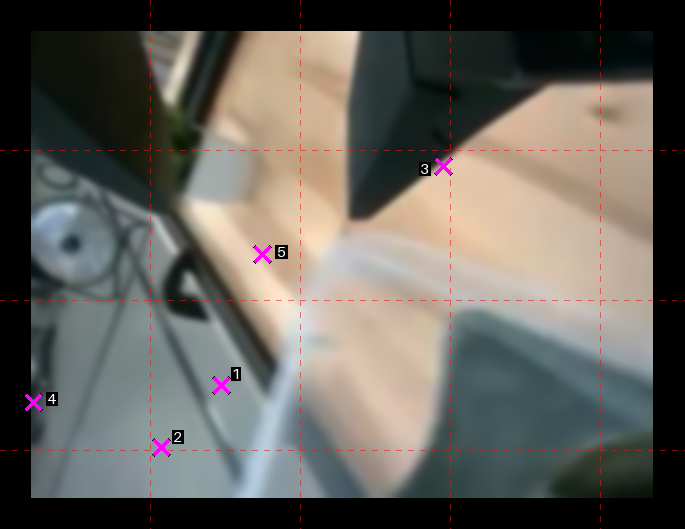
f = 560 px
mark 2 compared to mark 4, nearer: mark 2
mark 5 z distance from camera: 0.54 m
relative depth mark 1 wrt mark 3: 1.81 m
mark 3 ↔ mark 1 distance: 1.97 m
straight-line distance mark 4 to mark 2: 2.45 m
